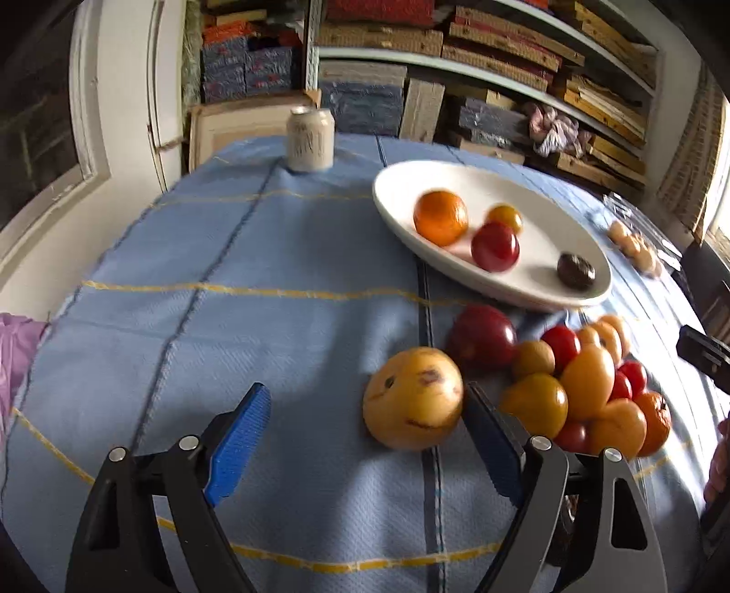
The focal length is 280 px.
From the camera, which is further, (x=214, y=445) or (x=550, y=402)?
(x=550, y=402)

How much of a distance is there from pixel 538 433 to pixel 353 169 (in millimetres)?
382

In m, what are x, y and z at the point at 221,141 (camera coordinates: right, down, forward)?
(-0.683, -0.799, 1.022)

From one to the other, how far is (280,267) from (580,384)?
21.1cm

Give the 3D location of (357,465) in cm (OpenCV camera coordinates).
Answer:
(-0.4, 7.1, 11.4)

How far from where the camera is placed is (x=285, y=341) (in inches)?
6.24

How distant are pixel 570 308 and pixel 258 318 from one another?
21.4 centimetres

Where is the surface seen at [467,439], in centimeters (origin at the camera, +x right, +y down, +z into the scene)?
(5.1, 6.6, 12.5)

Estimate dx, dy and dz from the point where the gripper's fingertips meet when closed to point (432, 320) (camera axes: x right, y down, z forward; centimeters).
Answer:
(4.3, -2.8, 4.8)

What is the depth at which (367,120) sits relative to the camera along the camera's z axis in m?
1.088

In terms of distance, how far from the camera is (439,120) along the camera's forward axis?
1.156m

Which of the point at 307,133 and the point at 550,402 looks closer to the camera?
the point at 550,402

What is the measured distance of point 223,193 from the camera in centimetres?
29.5

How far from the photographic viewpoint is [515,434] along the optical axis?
0.241 ft

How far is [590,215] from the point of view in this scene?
407 mm

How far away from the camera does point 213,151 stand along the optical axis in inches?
41.15

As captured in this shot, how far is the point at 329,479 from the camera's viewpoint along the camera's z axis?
10.9 cm

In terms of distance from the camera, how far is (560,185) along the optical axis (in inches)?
20.90

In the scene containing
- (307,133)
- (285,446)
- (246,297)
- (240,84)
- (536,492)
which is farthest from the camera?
(240,84)

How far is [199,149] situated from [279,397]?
144.3 centimetres

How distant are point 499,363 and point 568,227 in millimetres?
254

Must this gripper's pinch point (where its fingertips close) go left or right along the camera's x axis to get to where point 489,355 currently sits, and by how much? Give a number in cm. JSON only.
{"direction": "right", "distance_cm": 6.4}

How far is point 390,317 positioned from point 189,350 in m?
0.129

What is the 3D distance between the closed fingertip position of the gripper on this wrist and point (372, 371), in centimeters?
2.0

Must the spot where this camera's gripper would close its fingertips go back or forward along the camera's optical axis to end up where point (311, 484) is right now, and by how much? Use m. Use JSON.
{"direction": "back", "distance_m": 0.025}

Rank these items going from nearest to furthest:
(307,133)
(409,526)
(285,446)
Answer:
(409,526) → (285,446) → (307,133)

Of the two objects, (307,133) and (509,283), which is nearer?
(509,283)
